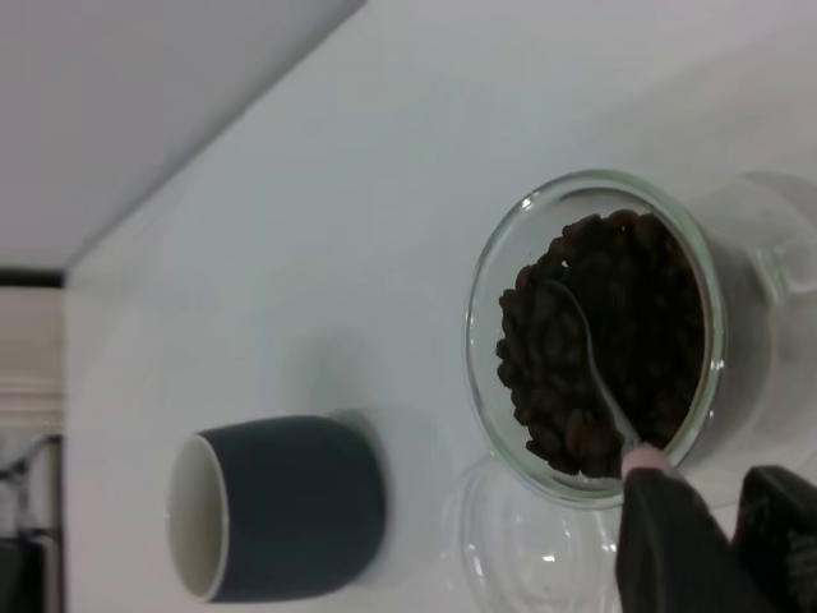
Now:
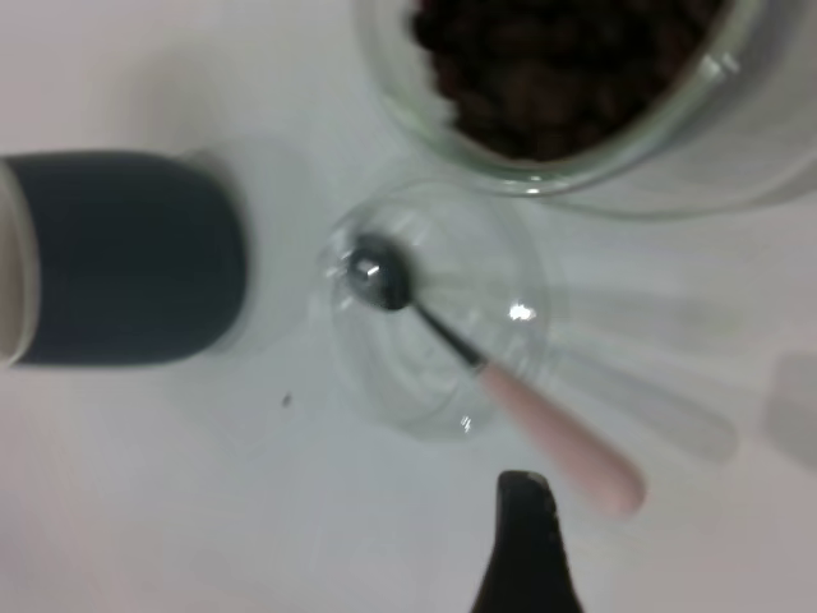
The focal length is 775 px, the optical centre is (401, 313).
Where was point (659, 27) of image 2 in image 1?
[661, 395]
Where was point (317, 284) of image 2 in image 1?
[442, 528]
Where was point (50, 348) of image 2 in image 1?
[233, 584]
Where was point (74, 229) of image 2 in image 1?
[257, 488]
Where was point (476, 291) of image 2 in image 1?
[573, 544]
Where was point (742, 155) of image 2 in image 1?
[765, 451]
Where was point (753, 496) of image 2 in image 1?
out of view
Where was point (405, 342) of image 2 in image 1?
[517, 585]
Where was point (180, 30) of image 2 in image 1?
[336, 319]
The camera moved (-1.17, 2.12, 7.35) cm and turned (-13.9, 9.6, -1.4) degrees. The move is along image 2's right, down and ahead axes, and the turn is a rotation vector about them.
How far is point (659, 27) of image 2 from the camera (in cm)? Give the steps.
Same point in image 1: (661, 395)
Lens distortion: small
With the camera's turn undone = (661, 395) rotated by (13.9, -9.6, 1.4) degrees = (523, 211)
Parallax in y = 211 - 27 = 184 px
Pixels from centre = 211 - 313 = -102 px
Depth = (focal length * move down - pixels from centre * move ahead) / parallax = (775 * 2.12 - (-102) * 7.35) / 184 = (1643 - (-749.7)) / 184 = 2392.7 / 184 = 13.0 cm
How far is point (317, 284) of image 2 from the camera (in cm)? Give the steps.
Same point in image 1: (442, 528)
Lens distortion: small
With the camera's turn undone = (442, 528) rotated by (13.9, -9.6, 1.4) degrees = (309, 334)
Parallax in y = 334 - 284 = 50 px
Pixels from centre = 334 - 313 = 21 px
Depth = (focal length * move down - pixels from centre * move ahead) / parallax = (775 * 2.12 - 21 * 7.35) / 50 = (1643 - 154.35) / 50 = 1488.65 / 50 = 29.8 cm
